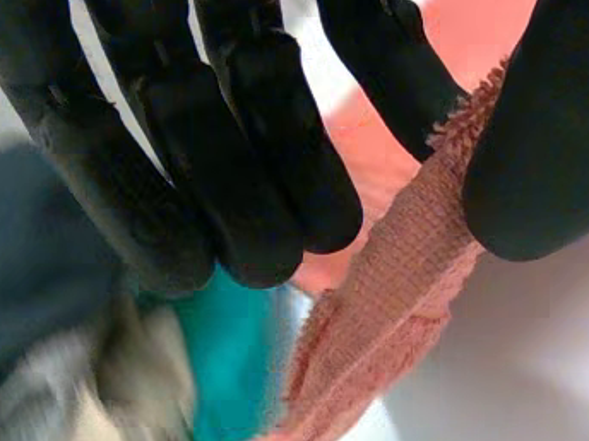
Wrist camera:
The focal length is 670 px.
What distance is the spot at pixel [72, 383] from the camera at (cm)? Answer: 27.6 cm, roughly.
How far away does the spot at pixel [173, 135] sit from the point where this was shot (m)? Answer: The depth is 0.131 m.
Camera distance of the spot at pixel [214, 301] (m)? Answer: Depth: 0.326 m.
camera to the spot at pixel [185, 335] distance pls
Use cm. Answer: 32.2 cm or so.
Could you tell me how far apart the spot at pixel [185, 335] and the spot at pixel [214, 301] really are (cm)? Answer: Somewhere around 2.1 cm.
